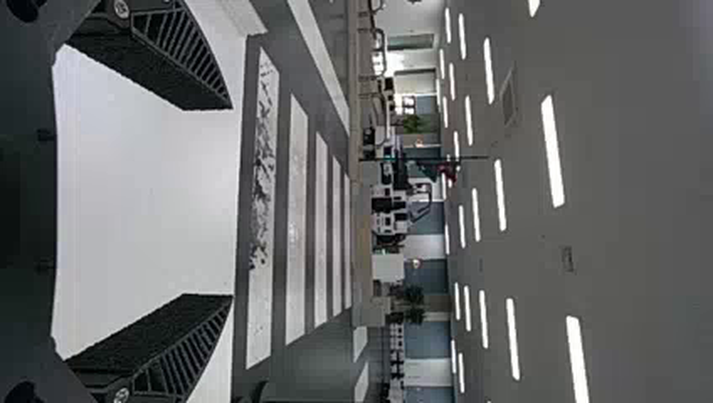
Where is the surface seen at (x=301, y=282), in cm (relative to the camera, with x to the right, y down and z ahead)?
(-57.8, 79.7, 350.0)

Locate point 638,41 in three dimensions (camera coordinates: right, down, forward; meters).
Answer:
(1.959, -1.131, 2.570)

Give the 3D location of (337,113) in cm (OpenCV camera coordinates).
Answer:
(-38.7, -134.2, 565.0)

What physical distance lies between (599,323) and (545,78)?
2.727 metres

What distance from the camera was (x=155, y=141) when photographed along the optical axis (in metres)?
0.432

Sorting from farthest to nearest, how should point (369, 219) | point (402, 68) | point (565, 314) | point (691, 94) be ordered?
point (402, 68) > point (369, 219) > point (565, 314) > point (691, 94)

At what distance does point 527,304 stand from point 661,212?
315.9 centimetres

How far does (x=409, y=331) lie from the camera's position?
43.488ft

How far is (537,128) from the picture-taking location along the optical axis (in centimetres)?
456.7

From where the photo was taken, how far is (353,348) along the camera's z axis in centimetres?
635.0

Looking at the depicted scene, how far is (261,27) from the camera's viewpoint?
26.80 inches

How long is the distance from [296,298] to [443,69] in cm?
1043.8

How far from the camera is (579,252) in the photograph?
3.543 m

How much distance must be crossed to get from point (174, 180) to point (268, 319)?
2.407 m

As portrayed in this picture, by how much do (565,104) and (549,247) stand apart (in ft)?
5.429

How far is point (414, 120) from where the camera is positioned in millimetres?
12652

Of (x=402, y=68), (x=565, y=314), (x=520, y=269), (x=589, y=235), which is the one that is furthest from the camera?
(x=402, y=68)

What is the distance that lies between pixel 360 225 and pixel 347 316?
2.014 meters

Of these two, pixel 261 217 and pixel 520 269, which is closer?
pixel 261 217

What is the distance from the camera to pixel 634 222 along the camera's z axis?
2670 millimetres

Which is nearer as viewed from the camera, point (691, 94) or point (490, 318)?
point (691, 94)

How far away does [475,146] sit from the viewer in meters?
8.432
